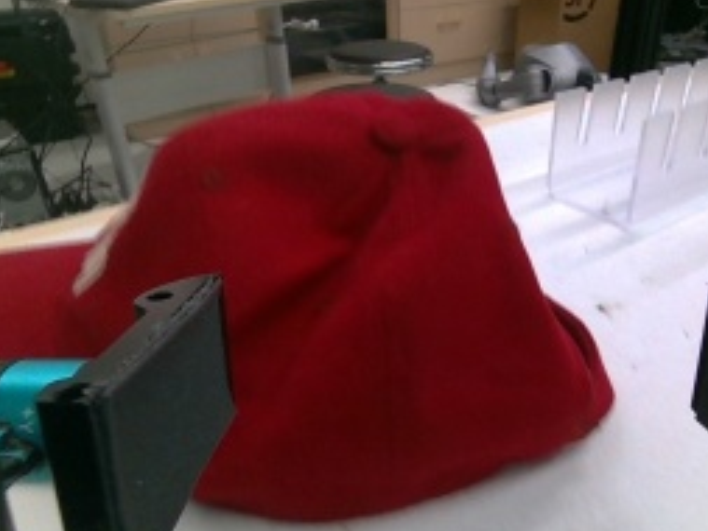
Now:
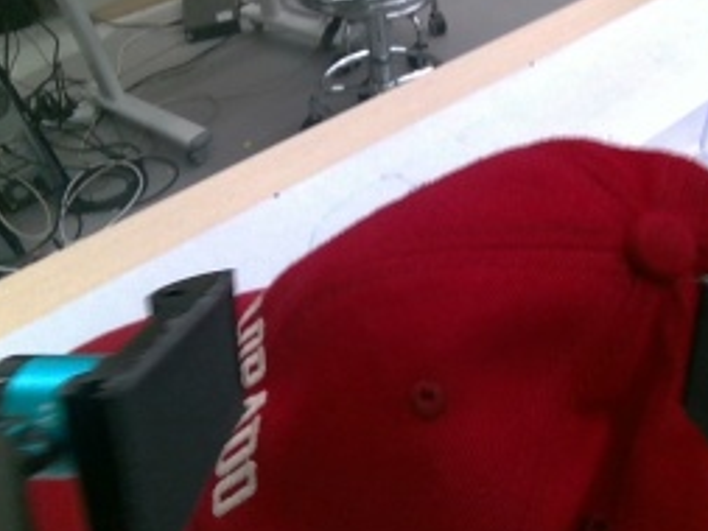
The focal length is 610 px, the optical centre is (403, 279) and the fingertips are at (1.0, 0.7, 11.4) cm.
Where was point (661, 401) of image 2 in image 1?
[383, 219]
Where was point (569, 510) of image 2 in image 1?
[310, 269]
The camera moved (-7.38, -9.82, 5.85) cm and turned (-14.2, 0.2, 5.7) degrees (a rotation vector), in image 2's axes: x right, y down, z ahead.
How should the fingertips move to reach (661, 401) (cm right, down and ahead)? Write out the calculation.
In image 1: (383, 219)
Lens distortion: small
Corrected for the turn = (383, 219) rotated by (14.2, -0.2, -5.7) degrees = (366, 62)
Parallax in y = 62 - 401 = -339 px
Pixels from centre = 62 - 279 = -217 px
Depth = (focal length × move down - pixels from centre × move ahead) / parallax = (610 × (-9.82) - (-217) × 5.85) / (-339) = (-5990.2 - (-1269.45)) / (-339) = -4720.75 / (-339) = 13.9 cm
Right of the camera = (x - centre x) × depth / focal length = (661 - 403) × 13.9 / 610 = 5.9 cm
Down from the camera = (y - centre y) × depth / focal length = (401 - 279) × 13.9 / 610 = 2.8 cm
From the fingertips = (right, down, depth) - fingertips = (5.9, 2.8, 13.9) - (1.0, 0.7, 11.4) = (4.9, 2.1, 2.5) cm
Between the fingers? no
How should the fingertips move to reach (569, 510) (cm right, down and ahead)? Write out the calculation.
In image 1: (310, 269)
Lens distortion: small
Corrected for the turn = (310, 269) rotated by (14.2, -0.2, -5.7) degrees = (296, 124)
Parallax in y = 124 - 510 = -386 px
Pixels from centre = 124 - 279 = -155 px
Depth = (focal length × move down - pixels from centre × move ahead) / parallax = (610 × (-9.82) - (-155) × 5.85) / (-386) = (-5990.2 - (-906.75)) / (-386) = -5083.45 / (-386) = 13.2 cm
Right of the camera = (x - centre x) × depth / focal length = (569 - 403) × 13.2 / 610 = 3.6 cm
Down from the camera = (y - centre y) × depth / focal length = (510 - 279) × 13.2 / 610 = 5.0 cm
From the fingertips = (right, down, depth) - fingertips = (3.6, 5.0, 13.2) - (1.0, 0.7, 11.4) = (2.6, 4.3, 1.8) cm
Between the fingers? no
